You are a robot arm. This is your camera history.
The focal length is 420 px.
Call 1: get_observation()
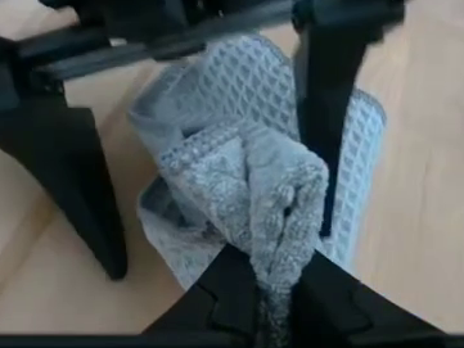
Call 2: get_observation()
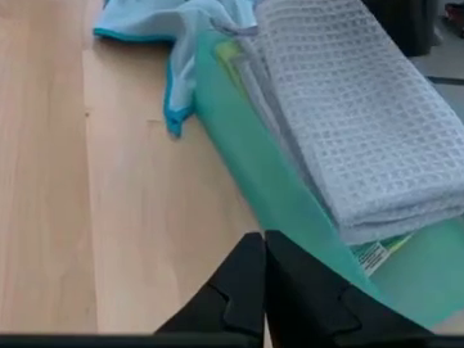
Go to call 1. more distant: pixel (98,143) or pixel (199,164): Pixel (98,143)
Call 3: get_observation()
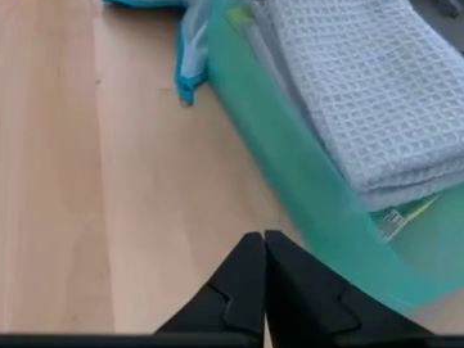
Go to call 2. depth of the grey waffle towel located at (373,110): 26.2 cm
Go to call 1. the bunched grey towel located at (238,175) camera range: 10.8 cm
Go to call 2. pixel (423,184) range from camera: 23.3 cm
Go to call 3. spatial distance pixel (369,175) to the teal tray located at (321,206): 3.3 cm
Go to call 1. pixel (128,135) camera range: 20.0 cm
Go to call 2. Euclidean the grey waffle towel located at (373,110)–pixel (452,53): 275.5 cm
